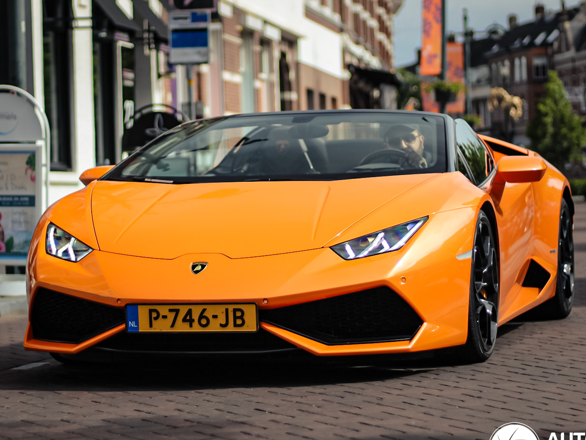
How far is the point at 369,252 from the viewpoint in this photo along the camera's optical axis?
4.58 m

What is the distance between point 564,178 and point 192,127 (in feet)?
9.18

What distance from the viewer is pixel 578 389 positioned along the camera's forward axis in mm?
4681

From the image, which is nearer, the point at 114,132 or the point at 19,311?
the point at 19,311

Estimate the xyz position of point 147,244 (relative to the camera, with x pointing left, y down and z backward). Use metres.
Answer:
(0.63, 0.10, -4.75)

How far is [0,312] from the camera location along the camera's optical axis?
338 inches

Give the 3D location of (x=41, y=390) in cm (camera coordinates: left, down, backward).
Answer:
(111, 75, -483)

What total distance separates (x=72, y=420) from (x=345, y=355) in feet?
3.73

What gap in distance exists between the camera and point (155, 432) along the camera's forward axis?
12.8 feet

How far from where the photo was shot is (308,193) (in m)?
5.06

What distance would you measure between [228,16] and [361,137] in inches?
841

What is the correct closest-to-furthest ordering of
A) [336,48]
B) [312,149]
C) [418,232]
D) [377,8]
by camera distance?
[418,232] < [312,149] < [336,48] < [377,8]

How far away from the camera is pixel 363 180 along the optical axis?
5.21m

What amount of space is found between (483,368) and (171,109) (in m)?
15.2

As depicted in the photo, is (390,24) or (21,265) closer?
(21,265)

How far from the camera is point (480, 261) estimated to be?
5.17 metres

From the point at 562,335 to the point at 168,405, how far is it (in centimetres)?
295

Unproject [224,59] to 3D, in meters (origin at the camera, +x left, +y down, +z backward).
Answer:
(1.66, -3.87, -26.49)

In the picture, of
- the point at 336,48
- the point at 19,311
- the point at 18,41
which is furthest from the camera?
the point at 336,48

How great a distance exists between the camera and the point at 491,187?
5.78m

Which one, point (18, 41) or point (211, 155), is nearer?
point (211, 155)

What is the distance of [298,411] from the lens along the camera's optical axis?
423 centimetres

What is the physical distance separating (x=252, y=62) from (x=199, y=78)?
4.85 meters
